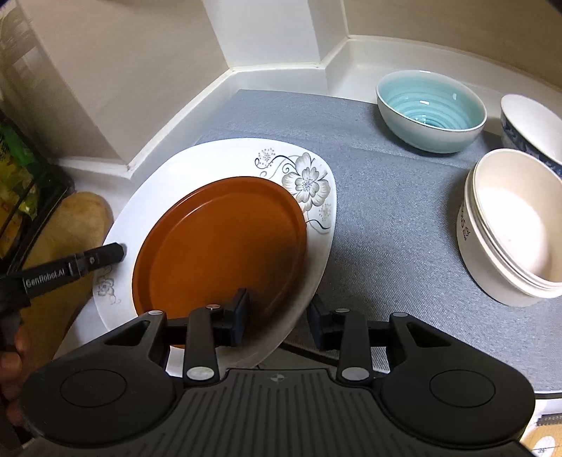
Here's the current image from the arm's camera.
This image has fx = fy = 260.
Range to point (x=277, y=332)? Reply in plain English.
0.120 m.

Can you tell me whether point (x=313, y=225) or point (x=376, y=185) is closer to the camera? Reply in plain English.
Point (x=313, y=225) is closer.

What's the depth of point (x=144, y=62) in this frame? Reply in plain English.
It's roughly 0.216 m from the lens.

How far into the scene is point (x=264, y=211), counting from the camera? Reply in plain English.
That's 0.170 m.

Which of point (x=438, y=319) or point (x=409, y=263) is the shorter distance from the camera? Reply in plain English.
Point (x=438, y=319) is nearer the lens.

Q: distance between point (x=277, y=332) and point (x=438, y=319)? Reply in plain English.
They're about 0.116 m apart.

Point (x=409, y=263) and point (x=313, y=225): distance? Reply in plain English.
They're about 0.088 m apart.

